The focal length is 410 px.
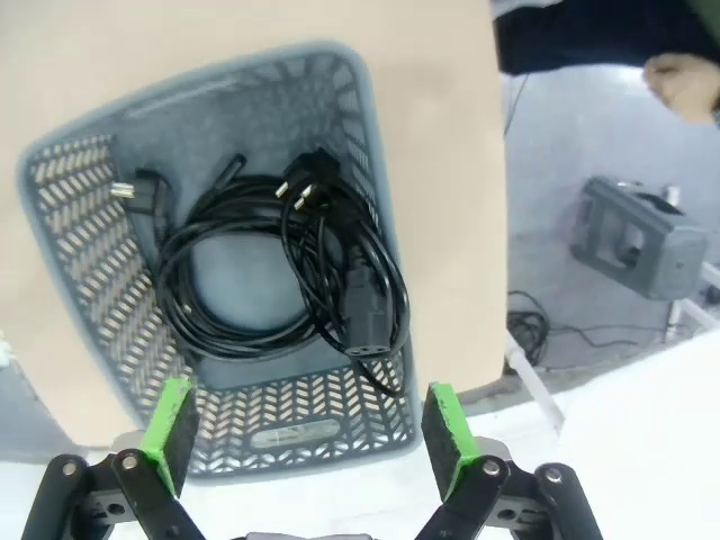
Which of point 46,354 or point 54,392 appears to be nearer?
point 46,354

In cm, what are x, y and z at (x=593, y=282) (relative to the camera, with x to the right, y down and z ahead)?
(93.2, 0.8, 146.9)

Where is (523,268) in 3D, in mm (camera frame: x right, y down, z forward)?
(588, -46, 1410)

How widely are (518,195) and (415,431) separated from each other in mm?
1153

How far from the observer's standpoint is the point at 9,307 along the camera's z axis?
1.140 ft

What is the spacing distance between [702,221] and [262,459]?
2023 mm

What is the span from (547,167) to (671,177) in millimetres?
639

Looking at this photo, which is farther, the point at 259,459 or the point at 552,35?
the point at 552,35

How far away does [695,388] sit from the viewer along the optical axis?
0.561 meters

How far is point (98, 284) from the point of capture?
0.263 meters

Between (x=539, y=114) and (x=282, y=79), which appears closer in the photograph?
(x=282, y=79)

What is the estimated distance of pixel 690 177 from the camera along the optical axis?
1.297 meters

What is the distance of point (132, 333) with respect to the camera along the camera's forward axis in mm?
297

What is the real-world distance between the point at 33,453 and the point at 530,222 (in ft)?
8.915

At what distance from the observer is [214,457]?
340mm

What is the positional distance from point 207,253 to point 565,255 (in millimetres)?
1384

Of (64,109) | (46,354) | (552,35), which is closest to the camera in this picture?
(64,109)

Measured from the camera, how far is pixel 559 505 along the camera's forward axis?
0.267ft

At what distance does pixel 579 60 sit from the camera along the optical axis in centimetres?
61.5

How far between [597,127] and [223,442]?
1.433 meters

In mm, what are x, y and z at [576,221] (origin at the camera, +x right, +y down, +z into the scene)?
(779, -217, 1337)

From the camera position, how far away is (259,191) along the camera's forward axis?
32.2 centimetres

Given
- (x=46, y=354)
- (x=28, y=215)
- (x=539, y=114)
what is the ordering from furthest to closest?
(x=539, y=114) > (x=46, y=354) > (x=28, y=215)
